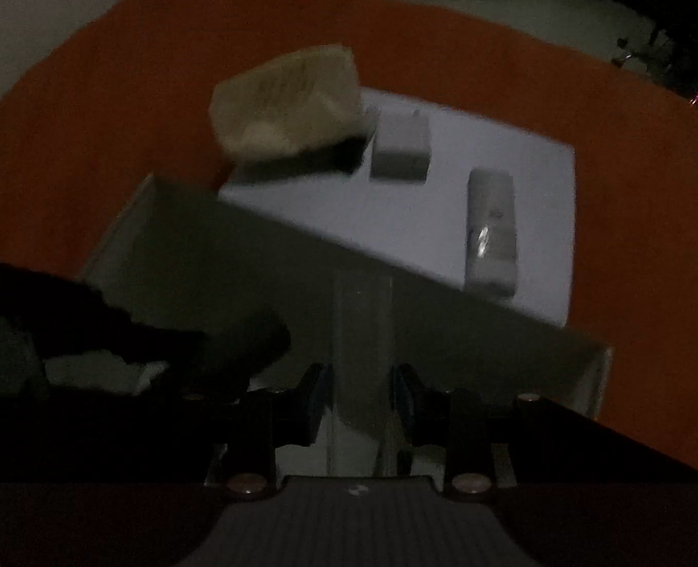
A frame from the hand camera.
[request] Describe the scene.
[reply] A dimly lit view shows a gripper over an open box on an orange surface, with a clear, elongated item between its jaws. Beyond the box, a white sheet holds a small white block, a pale cylindrical item and a crumpled tan packet. A dark shape reaches in from the left.
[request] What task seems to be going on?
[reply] Moving items into or out of a box
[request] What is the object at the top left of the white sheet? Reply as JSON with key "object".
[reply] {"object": "crumpled tan packet"}
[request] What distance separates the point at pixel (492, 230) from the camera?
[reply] ~324 mm
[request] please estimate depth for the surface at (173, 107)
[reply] ~497 mm
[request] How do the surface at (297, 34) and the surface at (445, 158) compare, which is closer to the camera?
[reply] the surface at (445, 158)
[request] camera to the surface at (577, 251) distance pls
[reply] ~359 mm
